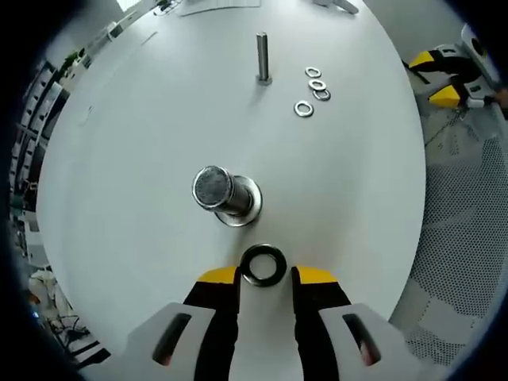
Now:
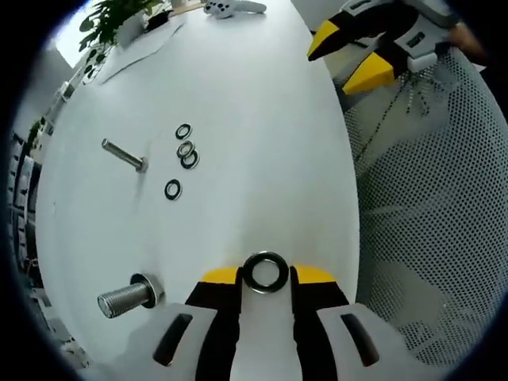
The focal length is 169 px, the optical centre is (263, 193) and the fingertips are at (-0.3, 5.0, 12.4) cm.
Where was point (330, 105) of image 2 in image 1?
[412, 107]
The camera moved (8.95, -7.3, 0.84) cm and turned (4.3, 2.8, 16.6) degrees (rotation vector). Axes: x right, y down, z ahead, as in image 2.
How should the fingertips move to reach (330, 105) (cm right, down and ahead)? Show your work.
In image 1: (412, 107)
Lens distortion: too large to triangulate
Depth by eye ≈ 15.4 cm
Right of the camera ≈ 7.2 cm
Down from the camera ≈ -9.5 cm
From the fingertips = (right, down, depth) - fingertips = (7.2, -9.5, 15.4) - (-0.3, 5.0, 12.4) = (7.5, -14.5, 3.0) cm
Between the fingers? no
